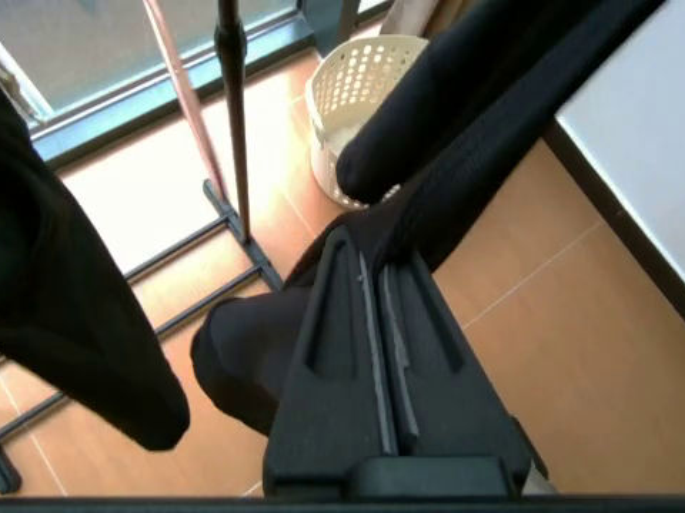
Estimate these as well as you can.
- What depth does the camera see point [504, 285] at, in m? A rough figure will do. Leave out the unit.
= 1.35
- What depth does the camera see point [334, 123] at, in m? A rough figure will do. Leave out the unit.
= 1.34
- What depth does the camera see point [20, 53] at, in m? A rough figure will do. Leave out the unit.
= 0.99
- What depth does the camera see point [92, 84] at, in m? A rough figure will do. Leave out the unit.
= 1.18
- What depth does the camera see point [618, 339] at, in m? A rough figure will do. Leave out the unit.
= 1.36
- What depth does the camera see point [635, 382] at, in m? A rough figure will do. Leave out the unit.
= 1.33
